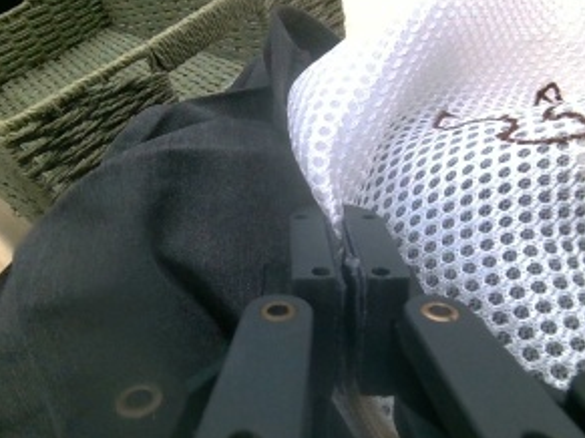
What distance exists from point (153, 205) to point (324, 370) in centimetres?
8.4

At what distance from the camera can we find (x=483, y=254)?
0.114m

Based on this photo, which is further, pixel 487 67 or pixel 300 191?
pixel 487 67

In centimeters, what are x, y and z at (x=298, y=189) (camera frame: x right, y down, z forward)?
(0.2, -0.9, 14.1)

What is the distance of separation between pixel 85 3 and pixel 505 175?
0.569 m

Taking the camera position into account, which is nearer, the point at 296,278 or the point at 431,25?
the point at 296,278

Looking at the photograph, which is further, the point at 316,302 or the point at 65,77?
the point at 65,77

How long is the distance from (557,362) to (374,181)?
0.074 m

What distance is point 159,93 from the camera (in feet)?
0.797

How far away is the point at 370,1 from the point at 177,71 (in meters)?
0.228

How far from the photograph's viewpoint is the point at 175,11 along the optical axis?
45.8cm

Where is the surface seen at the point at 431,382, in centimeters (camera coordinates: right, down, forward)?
(1.9, 2.3, 6.0)

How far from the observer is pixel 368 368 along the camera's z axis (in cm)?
8.1

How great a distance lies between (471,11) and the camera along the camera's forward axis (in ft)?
0.538

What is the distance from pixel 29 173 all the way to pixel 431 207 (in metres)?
0.187

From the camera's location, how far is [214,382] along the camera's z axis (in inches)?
2.44

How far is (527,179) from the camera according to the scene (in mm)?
119

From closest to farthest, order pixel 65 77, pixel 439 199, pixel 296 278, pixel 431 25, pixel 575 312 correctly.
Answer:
pixel 296 278 < pixel 575 312 < pixel 439 199 < pixel 431 25 < pixel 65 77

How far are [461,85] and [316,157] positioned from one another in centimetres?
8.0

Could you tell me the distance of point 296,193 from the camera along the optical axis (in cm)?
14.0

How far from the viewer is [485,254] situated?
0.374 ft

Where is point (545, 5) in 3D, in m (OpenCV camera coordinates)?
(0.104, -0.088, 0.176)

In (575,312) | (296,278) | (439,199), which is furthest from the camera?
(439,199)
